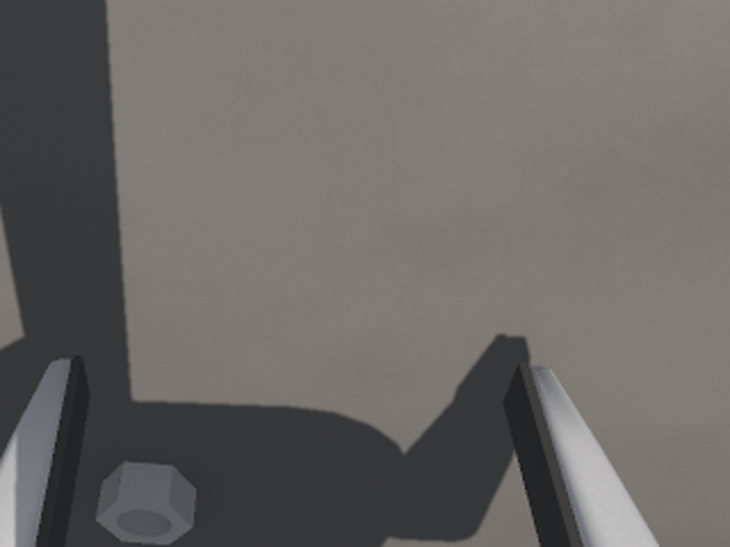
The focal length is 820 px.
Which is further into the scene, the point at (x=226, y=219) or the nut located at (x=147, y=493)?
The nut located at (x=147, y=493)
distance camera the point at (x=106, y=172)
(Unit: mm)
120 millimeters
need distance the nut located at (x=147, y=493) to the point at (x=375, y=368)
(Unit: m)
0.059 meters
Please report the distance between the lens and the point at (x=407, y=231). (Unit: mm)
133 millimeters
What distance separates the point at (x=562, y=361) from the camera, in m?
0.157 meters
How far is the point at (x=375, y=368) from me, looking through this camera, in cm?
15.6 centimeters
